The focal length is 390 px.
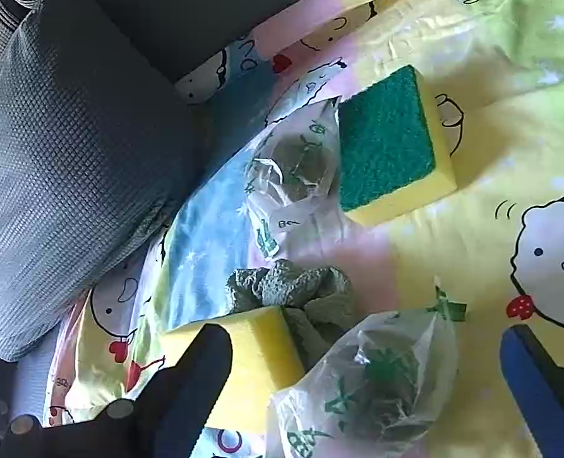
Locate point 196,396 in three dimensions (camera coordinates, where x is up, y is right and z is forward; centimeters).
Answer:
(-4.1, -2.3, 9.0)

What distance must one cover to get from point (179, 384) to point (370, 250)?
0.157 m

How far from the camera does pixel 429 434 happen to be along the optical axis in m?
0.147

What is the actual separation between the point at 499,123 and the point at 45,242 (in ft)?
1.566

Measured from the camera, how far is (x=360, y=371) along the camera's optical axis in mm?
115

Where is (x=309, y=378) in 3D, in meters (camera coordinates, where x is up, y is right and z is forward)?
(-0.051, 0.008, 0.125)

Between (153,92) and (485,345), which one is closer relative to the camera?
(485,345)

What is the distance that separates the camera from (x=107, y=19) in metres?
0.406

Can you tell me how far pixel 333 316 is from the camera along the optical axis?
0.621 ft

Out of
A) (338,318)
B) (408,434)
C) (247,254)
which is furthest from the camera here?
(247,254)

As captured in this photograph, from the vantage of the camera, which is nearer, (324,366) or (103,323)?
(324,366)

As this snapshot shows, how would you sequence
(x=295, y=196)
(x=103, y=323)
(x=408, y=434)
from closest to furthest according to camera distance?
(x=408, y=434) → (x=295, y=196) → (x=103, y=323)

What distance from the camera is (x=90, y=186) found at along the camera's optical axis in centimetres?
37.8

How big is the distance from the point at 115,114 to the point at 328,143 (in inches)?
10.23

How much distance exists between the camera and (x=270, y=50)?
443mm

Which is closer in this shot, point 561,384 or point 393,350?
point 561,384

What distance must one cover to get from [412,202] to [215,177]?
0.241 metres

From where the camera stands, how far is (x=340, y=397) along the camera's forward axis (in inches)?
4.46

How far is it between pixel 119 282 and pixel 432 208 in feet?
1.398

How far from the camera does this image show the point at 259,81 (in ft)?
1.574

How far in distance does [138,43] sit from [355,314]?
0.483 meters

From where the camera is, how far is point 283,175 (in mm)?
235

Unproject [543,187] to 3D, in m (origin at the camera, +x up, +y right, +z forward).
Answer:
(0.021, 0.127, 0.158)
